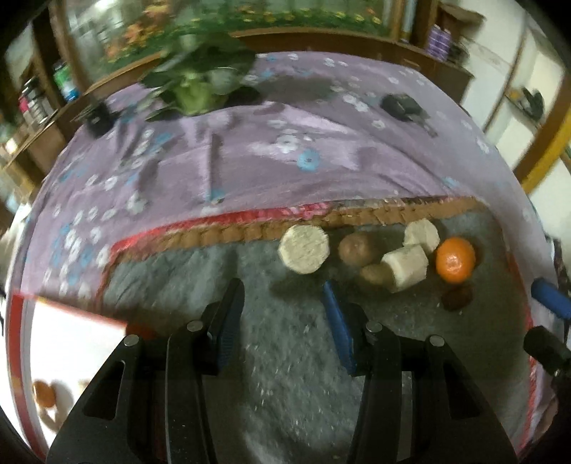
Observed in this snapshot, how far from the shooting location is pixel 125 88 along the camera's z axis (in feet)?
1.212

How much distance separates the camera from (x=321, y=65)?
34.8 cm

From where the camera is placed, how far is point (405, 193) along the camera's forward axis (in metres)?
0.174

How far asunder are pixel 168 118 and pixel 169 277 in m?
0.247

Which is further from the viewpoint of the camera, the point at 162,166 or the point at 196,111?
the point at 196,111

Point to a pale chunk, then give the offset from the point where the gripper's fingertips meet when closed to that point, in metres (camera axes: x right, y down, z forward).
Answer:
[303,247], offset (0.013, -0.026, 0.002)

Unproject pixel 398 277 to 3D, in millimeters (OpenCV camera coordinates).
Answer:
(70, 27, 119)

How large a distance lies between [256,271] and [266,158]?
11.2 centimetres

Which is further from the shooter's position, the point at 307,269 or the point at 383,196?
the point at 383,196

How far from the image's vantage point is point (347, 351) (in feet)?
0.233

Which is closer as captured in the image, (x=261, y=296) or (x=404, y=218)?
(x=261, y=296)

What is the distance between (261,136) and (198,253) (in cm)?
14.1

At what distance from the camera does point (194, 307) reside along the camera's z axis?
131 mm

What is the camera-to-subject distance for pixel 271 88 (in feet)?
0.937

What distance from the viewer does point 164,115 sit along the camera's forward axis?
0.866 ft

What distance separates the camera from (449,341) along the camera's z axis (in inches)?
4.48

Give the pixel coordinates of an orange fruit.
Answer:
(44, 393)

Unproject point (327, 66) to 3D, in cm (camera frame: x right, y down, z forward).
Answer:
(9.0, -33.7, 34.6)

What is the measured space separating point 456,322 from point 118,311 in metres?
0.259
